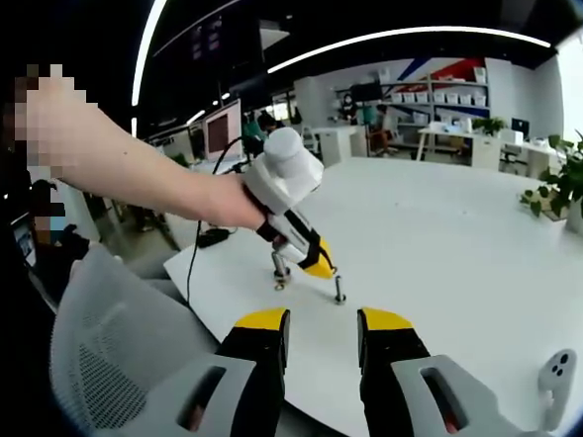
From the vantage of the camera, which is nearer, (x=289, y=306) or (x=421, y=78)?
(x=289, y=306)

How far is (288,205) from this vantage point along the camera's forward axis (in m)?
0.217

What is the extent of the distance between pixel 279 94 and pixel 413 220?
244.67 inches

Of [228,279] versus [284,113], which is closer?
[228,279]

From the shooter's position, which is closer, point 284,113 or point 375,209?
point 375,209

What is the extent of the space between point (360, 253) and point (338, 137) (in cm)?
321.8

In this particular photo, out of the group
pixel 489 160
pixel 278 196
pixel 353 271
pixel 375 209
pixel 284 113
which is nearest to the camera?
pixel 278 196

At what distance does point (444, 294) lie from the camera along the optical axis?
0.886 ft

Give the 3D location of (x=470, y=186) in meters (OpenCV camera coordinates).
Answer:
(0.687, -0.127, 0.585)

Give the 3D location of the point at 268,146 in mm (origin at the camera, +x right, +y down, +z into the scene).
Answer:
(-23, -69, 193)

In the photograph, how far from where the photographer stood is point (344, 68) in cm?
444.0

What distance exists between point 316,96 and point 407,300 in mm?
5920

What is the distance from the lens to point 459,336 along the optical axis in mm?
192

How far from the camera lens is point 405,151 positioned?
3.877 meters

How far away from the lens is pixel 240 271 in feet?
1.542

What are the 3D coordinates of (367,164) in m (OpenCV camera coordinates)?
(0.409, -0.295, 1.058)

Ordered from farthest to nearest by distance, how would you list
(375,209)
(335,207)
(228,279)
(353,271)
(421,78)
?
(421,78) > (335,207) > (375,209) > (228,279) > (353,271)

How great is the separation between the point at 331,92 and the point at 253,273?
5.787 metres

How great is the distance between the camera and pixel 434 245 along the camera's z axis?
383 millimetres

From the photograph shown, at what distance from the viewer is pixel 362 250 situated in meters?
0.440

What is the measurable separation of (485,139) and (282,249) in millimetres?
2894

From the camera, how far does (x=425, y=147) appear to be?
3888 mm

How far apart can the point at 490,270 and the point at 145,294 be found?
2.205 feet
